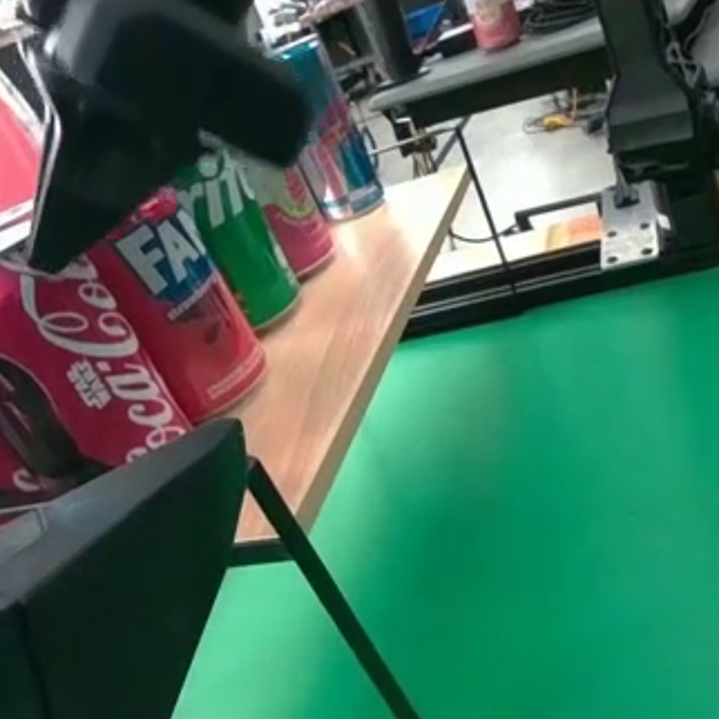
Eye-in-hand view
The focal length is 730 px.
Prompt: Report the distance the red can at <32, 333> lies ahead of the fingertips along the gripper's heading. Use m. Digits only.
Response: 0.15

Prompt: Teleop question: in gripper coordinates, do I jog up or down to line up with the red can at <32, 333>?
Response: down

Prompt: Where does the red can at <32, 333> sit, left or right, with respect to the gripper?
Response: left

